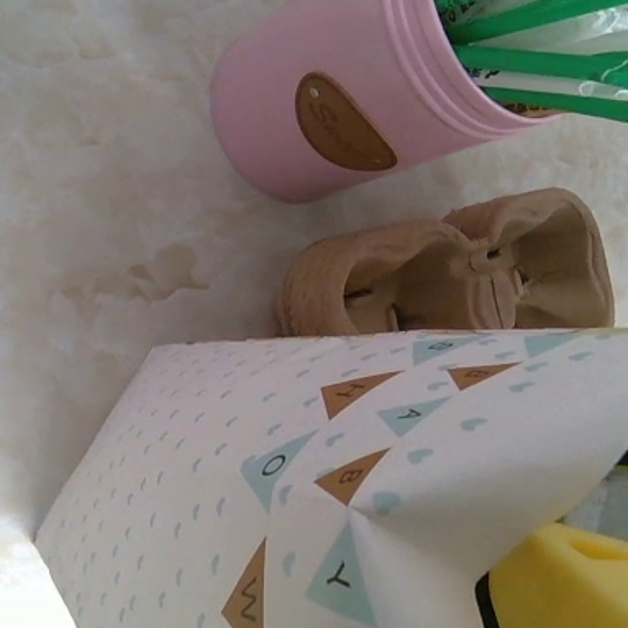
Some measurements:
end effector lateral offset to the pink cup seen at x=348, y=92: right 5 cm
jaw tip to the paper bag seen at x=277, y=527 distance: 2 cm
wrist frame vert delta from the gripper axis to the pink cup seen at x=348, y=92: up 4 cm
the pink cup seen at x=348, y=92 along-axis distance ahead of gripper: 22 cm
